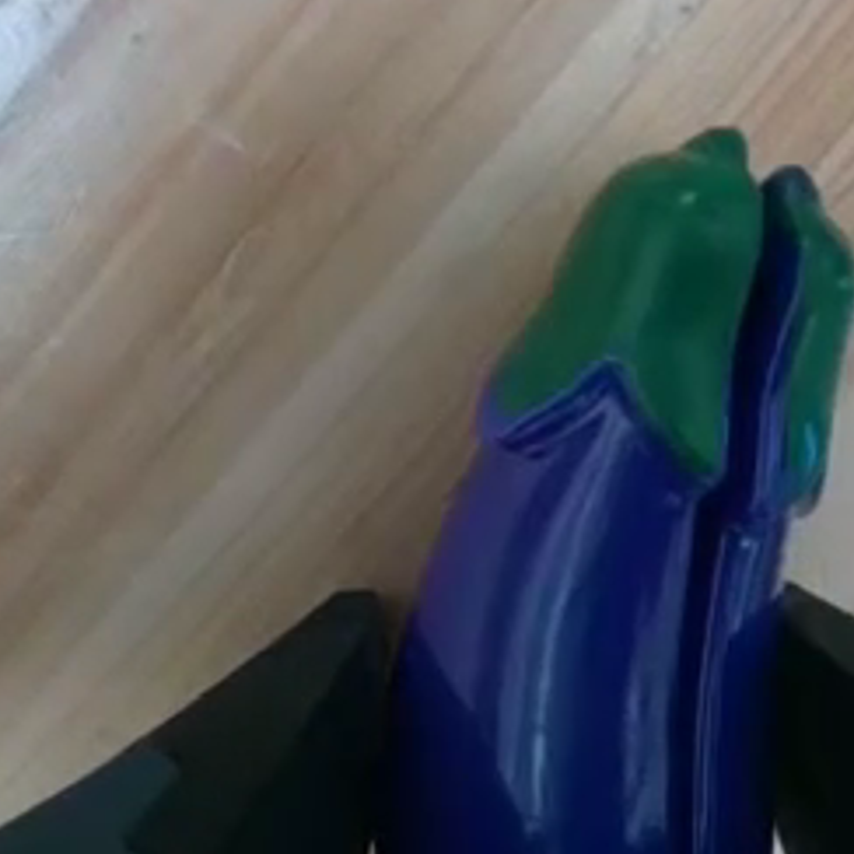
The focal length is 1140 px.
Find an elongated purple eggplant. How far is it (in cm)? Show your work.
Location: (575, 817)
Endpoints: (429, 564), (769, 615)
Span in pixels = √((769 − 429)² + (615 − 564)²) = 344 px
Physical span ≈ 2.6 cm
Depth = focal length × physical span / span in pixels = 1140 × 2.6 / 344 = 8.6 cm
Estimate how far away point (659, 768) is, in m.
0.08
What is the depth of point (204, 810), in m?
0.06
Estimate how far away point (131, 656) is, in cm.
9.9
